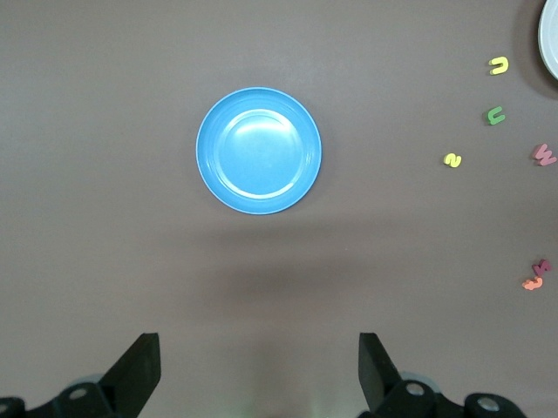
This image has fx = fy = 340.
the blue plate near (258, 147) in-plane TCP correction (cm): left 3, up 13
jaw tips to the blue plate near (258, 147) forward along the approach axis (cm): 39
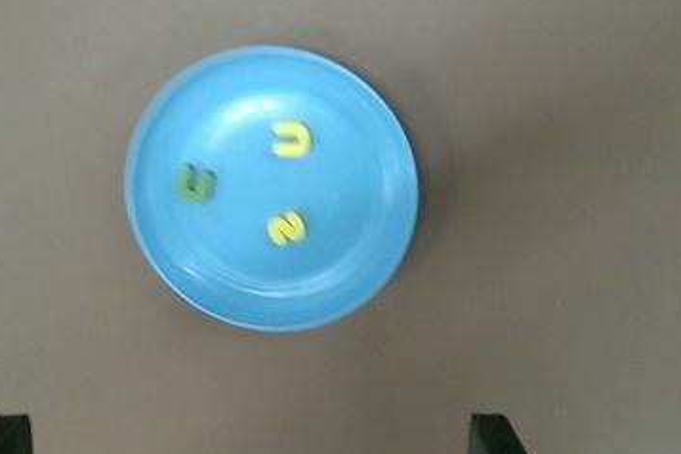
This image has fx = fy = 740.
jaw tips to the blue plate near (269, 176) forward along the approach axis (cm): 35
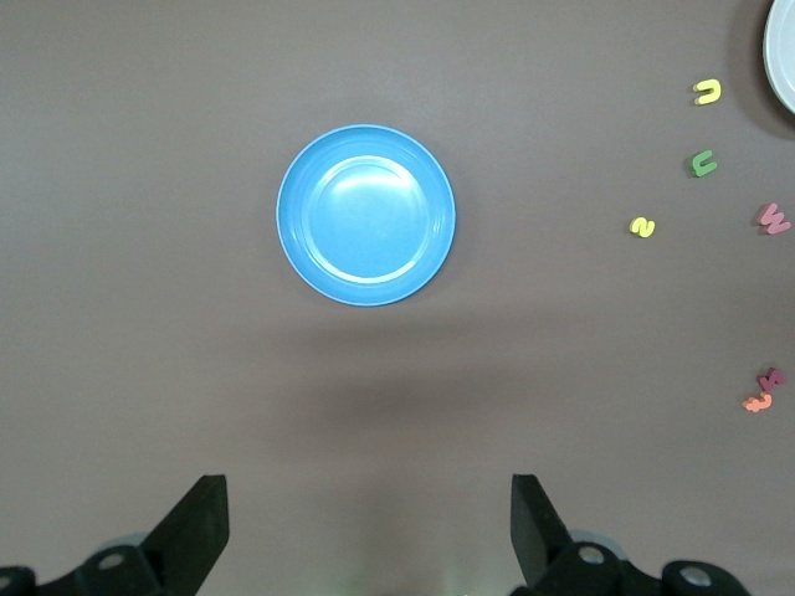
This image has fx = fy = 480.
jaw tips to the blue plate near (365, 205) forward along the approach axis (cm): 39
